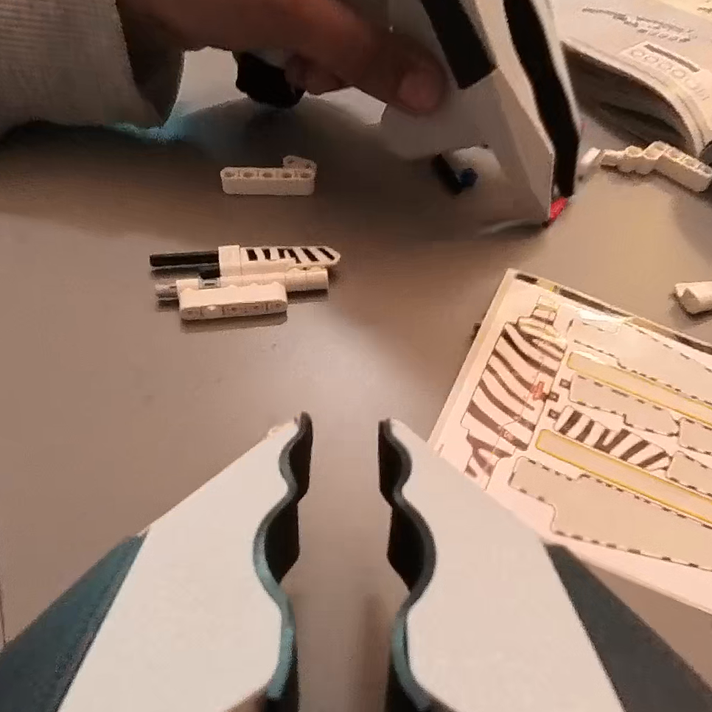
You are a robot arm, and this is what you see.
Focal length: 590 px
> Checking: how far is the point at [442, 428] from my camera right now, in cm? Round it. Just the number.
20
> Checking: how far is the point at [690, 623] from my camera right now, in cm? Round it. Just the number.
16
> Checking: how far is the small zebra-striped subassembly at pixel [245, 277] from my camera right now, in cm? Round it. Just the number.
23
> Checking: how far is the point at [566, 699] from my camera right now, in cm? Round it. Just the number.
6
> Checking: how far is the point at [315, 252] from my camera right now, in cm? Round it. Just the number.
24
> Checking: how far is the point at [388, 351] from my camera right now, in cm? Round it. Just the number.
22
